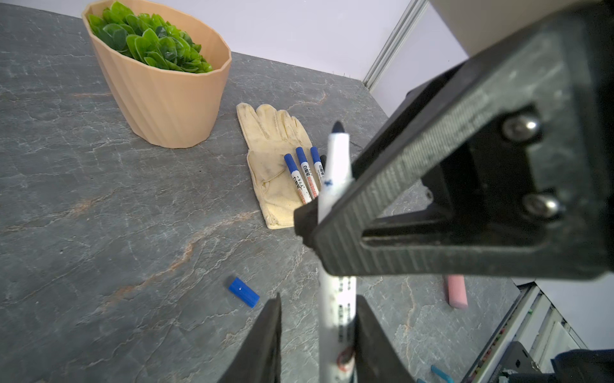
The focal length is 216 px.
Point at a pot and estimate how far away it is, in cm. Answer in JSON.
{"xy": [159, 89], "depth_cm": 22.1}
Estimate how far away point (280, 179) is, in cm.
35.2
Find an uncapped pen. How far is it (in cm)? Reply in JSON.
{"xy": [334, 173], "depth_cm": 7.2}
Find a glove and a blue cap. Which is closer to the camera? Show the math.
Glove: pixel (271, 132), depth ≈ 39.7 cm
Blue cap: pixel (243, 291), depth ≈ 23.4 cm
Compare the depths: 23.4 < 39.7
Closer to the camera: blue cap
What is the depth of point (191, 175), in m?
0.296
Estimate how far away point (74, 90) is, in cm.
29.2
